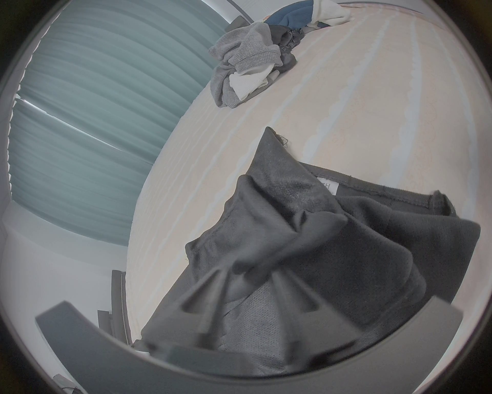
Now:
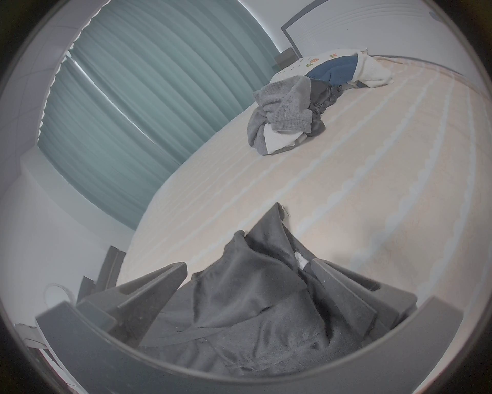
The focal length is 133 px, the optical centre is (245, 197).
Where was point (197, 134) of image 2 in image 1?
[162, 127]
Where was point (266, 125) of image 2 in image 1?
[231, 76]
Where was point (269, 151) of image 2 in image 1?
[241, 97]
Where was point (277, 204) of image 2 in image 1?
[268, 129]
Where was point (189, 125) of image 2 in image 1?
[151, 119]
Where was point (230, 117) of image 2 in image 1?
[192, 99]
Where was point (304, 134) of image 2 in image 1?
[276, 69]
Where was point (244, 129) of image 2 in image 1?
[208, 97]
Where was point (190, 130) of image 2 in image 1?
[153, 124]
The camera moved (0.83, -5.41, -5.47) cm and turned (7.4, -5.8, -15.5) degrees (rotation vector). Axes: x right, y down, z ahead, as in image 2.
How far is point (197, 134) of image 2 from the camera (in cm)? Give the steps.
Match in image 1: (162, 127)
Lens distortion: too large to triangulate
Depth ≈ 130.6 cm
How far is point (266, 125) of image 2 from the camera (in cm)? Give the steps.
Match in image 1: (231, 76)
Lens distortion: too large to triangulate
Depth ≈ 32.5 cm
